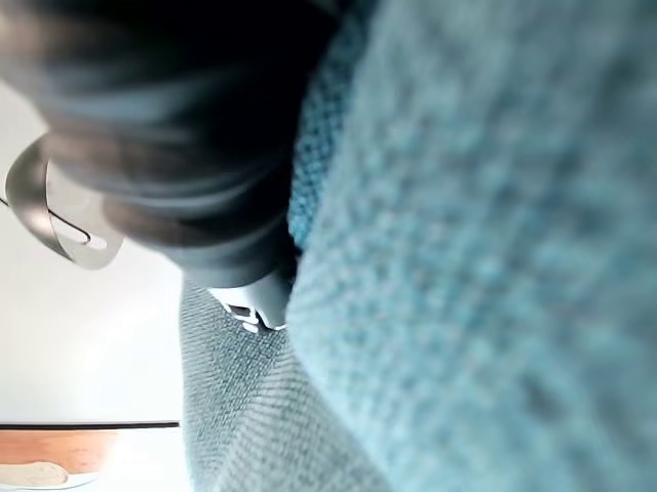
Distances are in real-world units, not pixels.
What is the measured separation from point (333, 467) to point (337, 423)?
11mm

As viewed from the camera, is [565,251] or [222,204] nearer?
[565,251]

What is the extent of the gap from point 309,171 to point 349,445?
69 millimetres

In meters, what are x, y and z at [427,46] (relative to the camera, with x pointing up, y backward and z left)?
(0.037, -0.056, -0.020)

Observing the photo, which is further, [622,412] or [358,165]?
[358,165]

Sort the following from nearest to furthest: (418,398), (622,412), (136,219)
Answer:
(622,412) → (418,398) → (136,219)

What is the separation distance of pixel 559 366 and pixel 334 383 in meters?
0.049

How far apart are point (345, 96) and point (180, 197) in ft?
0.147

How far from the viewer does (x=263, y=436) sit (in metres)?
0.103

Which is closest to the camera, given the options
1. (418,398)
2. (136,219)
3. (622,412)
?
(622,412)

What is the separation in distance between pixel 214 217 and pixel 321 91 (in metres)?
0.044

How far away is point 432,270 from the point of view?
0.061 m

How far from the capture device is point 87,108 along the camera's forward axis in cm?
6.2

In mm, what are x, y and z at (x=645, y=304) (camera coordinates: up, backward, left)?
(-6, -44, -46)

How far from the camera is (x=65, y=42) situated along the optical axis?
2.12 inches

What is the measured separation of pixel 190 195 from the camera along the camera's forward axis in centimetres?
7.9

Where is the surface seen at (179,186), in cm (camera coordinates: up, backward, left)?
(1.8, -7.6, 3.1)

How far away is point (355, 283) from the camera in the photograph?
0.073 metres

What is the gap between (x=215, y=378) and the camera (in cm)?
12.5

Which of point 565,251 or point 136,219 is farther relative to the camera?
point 136,219

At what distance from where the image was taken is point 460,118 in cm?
5.6

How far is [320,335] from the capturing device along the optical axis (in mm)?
84

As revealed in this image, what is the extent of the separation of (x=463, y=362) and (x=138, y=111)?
0.251 ft
